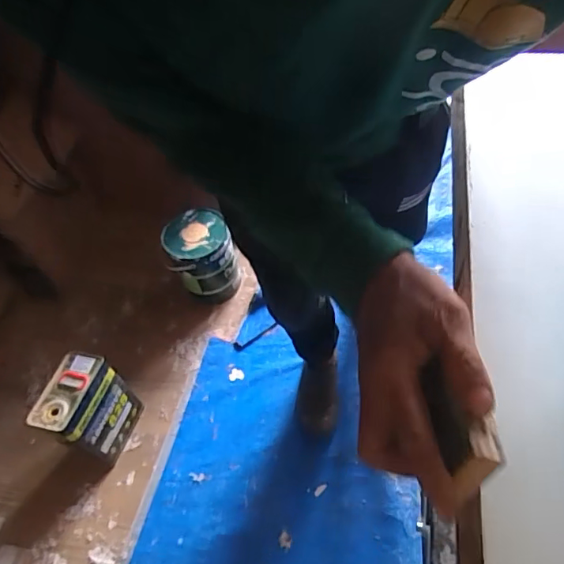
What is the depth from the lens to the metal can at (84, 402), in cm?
114.2
